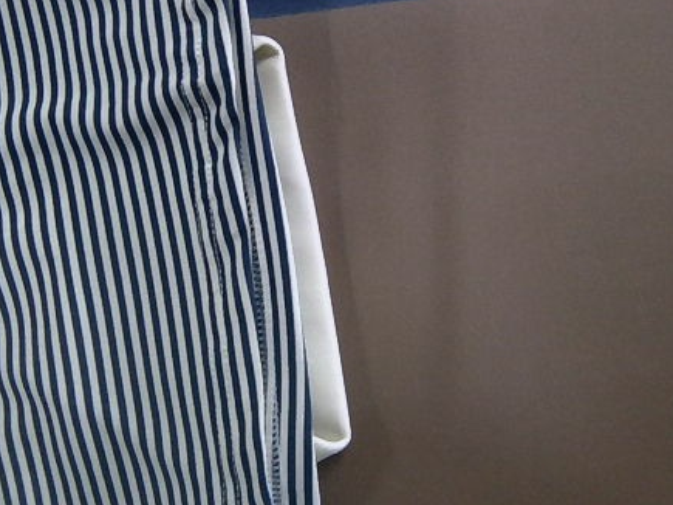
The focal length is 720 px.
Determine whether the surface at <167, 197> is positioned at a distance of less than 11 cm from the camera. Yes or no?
no
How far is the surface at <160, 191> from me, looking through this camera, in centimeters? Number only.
27.2
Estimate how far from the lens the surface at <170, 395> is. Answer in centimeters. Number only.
28.0
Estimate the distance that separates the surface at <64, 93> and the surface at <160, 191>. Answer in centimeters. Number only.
5.5
